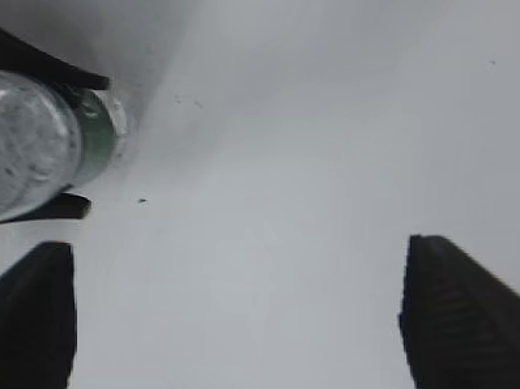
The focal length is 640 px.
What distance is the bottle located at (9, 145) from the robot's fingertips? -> Approx. 5.2 inches
